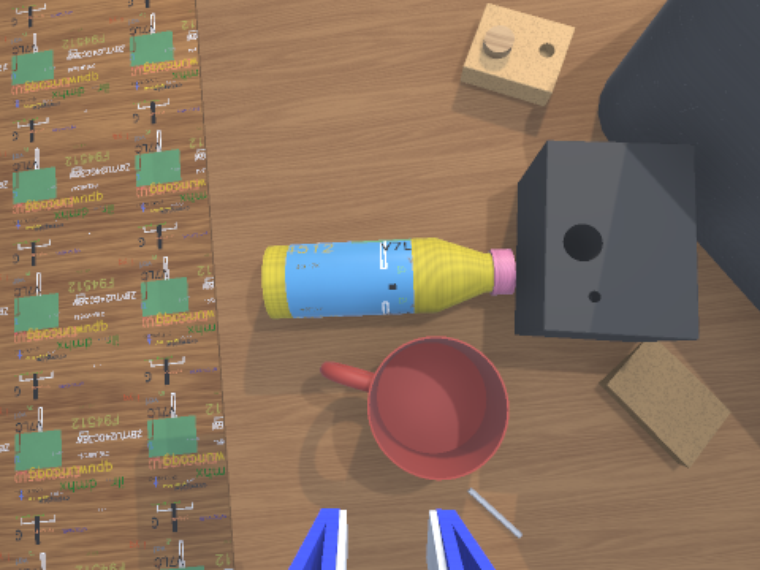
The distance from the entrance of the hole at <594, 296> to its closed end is 1.2 cm.
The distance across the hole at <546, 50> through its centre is 1.1 cm.
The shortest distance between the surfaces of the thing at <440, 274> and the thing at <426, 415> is 1.7 cm.
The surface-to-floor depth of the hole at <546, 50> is 0.9 cm.
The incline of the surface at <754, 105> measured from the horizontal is 90°.
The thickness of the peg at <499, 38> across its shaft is 2.0 cm.
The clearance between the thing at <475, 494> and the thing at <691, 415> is 10.6 cm.
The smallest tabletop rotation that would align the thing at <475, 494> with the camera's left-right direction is 41°.
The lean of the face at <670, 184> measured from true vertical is 90°.
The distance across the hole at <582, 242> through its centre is 2.2 cm.
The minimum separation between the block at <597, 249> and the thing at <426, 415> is 3.3 cm.
